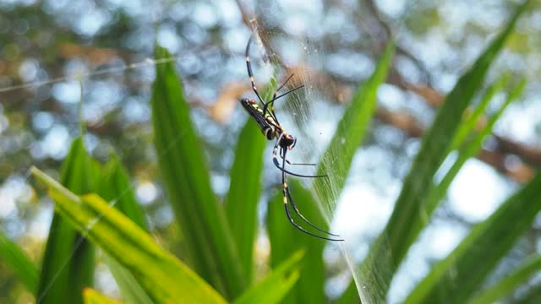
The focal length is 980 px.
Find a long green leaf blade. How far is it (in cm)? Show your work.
Location: (191, 184)
Edges: (155, 49), (228, 297)
Size in the image = √((228 - 155)² + (297 - 49)²) = 259 px
Real size ≈ 26.0 cm
Depth = focal length × real size / size in the image = 980 × 26.0 / 259 = 98.4 cm
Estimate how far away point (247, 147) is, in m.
1.050
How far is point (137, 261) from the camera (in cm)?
82.8
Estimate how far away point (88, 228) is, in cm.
82.9
